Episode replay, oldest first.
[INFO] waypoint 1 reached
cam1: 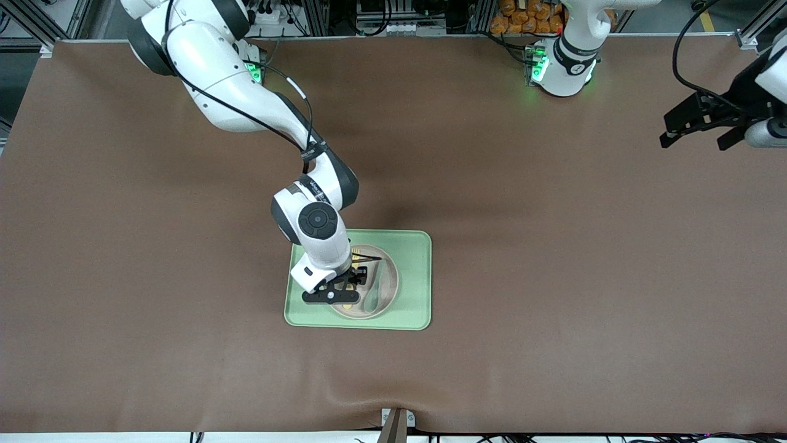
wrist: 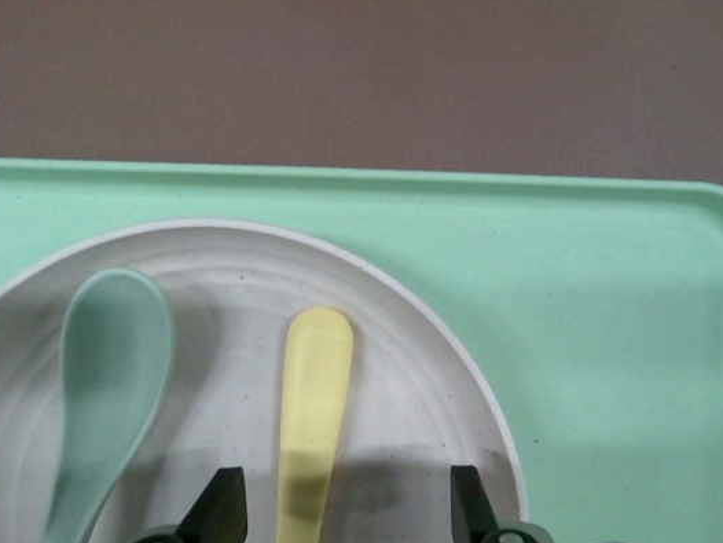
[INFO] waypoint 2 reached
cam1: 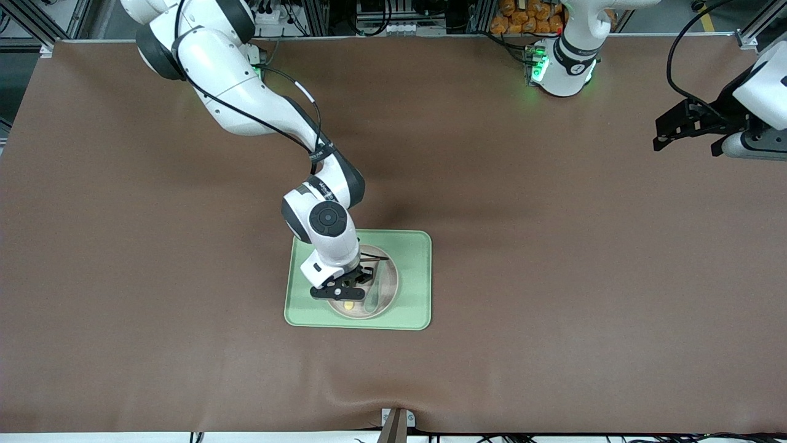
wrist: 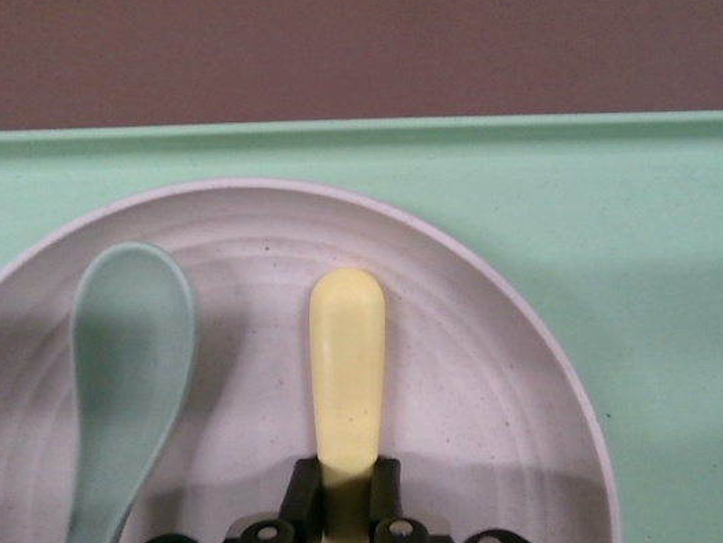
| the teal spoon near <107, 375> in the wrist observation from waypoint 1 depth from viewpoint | 169 mm. |
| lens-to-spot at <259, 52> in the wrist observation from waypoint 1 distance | 201 mm. |
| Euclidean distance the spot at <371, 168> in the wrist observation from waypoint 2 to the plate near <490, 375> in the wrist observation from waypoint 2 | 75 mm. |
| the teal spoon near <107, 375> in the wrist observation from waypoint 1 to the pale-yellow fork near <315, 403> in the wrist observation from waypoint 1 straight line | 66 mm. |
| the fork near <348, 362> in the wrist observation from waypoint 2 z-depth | 150 mm. |
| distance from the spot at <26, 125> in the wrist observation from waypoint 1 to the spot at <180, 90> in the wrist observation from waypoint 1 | 57 mm. |
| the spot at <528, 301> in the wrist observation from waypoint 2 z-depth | 166 mm. |
